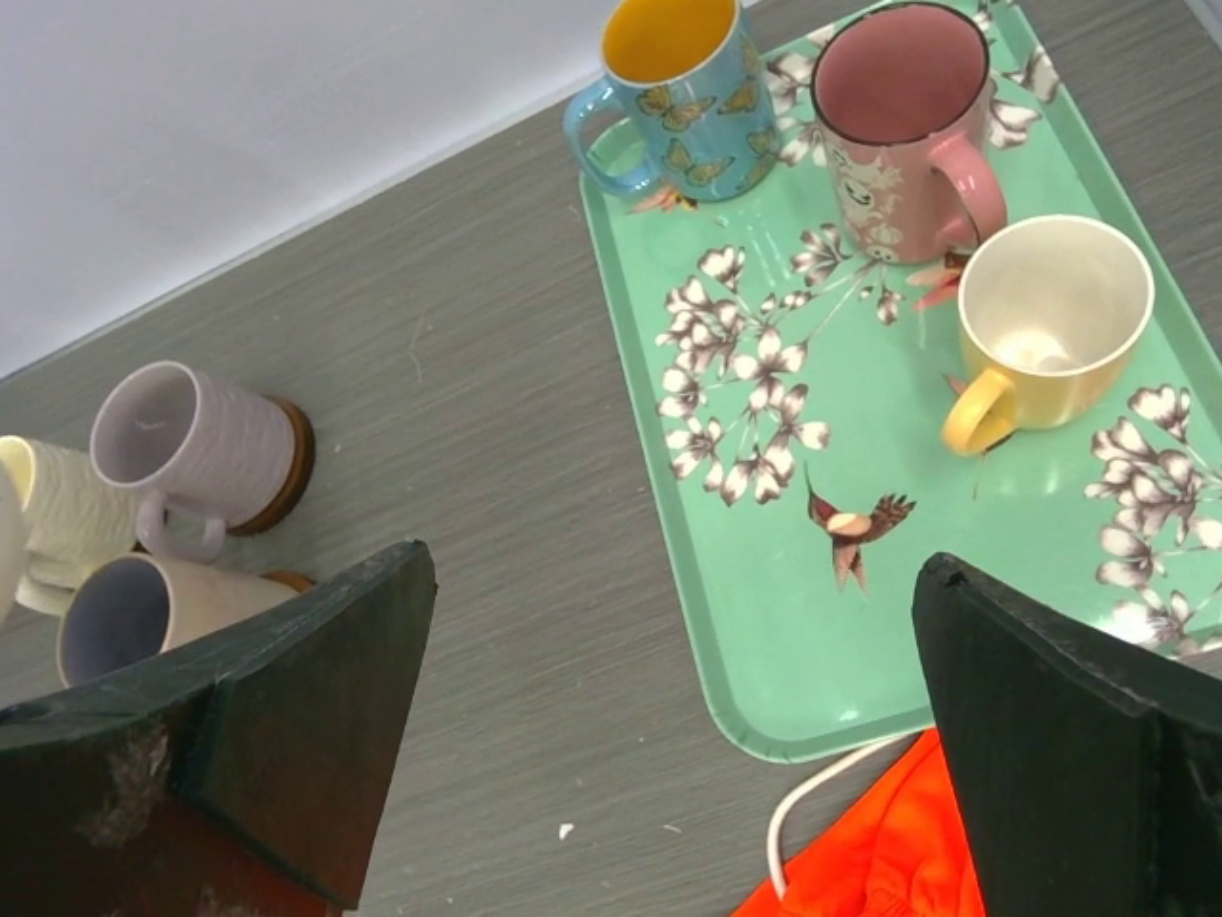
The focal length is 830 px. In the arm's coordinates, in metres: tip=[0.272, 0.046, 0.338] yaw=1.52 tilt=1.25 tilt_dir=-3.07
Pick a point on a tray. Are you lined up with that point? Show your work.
Tray: at (1125, 514)
Where the gripper would land if it went straight down: (878, 704)
Offset right in the picture ≈ 0.133 m
Offset up in the picture ≈ 0.091 m
Picture right, in the arm's axes = (cos(yaw), sin(yaw)) = (cos(1.52), sin(1.52)) = (0.051, 0.999)
Picture up, in the arm's axes = (-sin(yaw), cos(yaw)) = (-0.999, 0.051)
Move = offset right × picture right + offset up × picture up = 0.133 × (0.051, 0.999) + 0.091 × (-0.999, 0.051) = (-0.084, 0.138) m
New position = tip + move = (0.272, 0.046) + (-0.084, 0.138) = (0.188, 0.184) m
Length of the move = √((-0.084)² + 0.138²) = 0.162 m
Lined up (within 0.02 m)? 0.162 ≥ 0.02, so no
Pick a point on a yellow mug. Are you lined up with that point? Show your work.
Yellow mug: at (1056, 285)
Where the gripper would land if it went straight down: (878, 704)
Offset right in the picture ≈ 0.110 m
Offset up in the picture ≈ 0.192 m
Picture right, in the arm's axes = (cos(yaw), sin(yaw)) = (cos(1.52), sin(1.52)) = (0.051, 0.999)
Picture up, in the arm's axes = (-sin(yaw), cos(yaw)) = (-0.999, 0.051)
Move = offset right × picture right + offset up × picture up = 0.110 × (0.051, 0.999) + 0.192 × (-0.999, 0.051) = (-0.186, 0.120) m
New position = tip + move = (0.272, 0.046) + (-0.186, 0.120) = (0.086, 0.166) m
Length of the move = √((-0.186)² + 0.120²) = 0.221 m
Lined up (within 0.02 m)? 0.221 ≥ 0.02, so no
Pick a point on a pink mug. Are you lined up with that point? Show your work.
Pink mug: at (900, 77)
Where the gripper would land if it went straight down: (878, 704)
Offset right in the picture ≈ 0.049 m
Offset up in the picture ≈ 0.302 m
Picture right, in the arm's axes = (cos(yaw), sin(yaw)) = (cos(1.52), sin(1.52)) = (0.051, 0.999)
Picture up, in the arm's axes = (-sin(yaw), cos(yaw)) = (-0.999, 0.051)
Move = offset right × picture right + offset up × picture up = 0.049 × (0.051, 0.999) + 0.302 × (-0.999, 0.051) = (-0.299, 0.064) m
New position = tip + move = (0.272, 0.046) + (-0.299, 0.064) = (-0.027, 0.110) m
Length of the move = √((-0.299)² + 0.064²) = 0.306 m
Lined up (within 0.02 m)? 0.306 ≥ 0.02, so no
